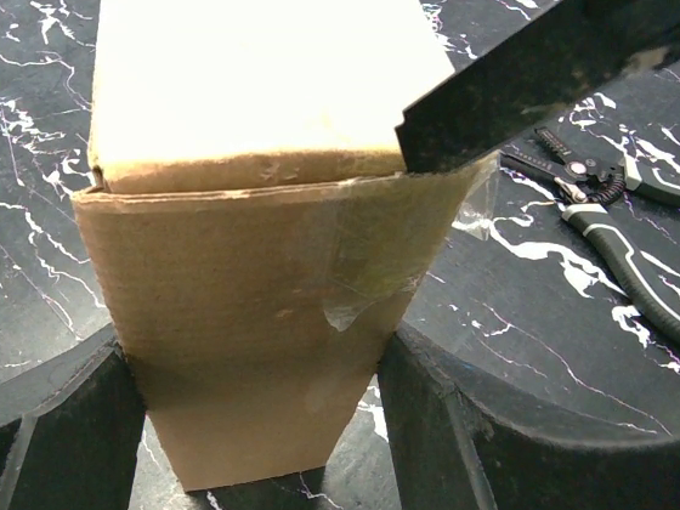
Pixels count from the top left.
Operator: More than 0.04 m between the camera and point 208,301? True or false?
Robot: True
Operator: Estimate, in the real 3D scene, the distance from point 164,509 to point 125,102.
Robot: 0.186 m
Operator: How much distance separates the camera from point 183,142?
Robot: 0.072 m
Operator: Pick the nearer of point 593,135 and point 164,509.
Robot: Point 164,509
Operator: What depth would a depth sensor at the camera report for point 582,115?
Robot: 0.389 m
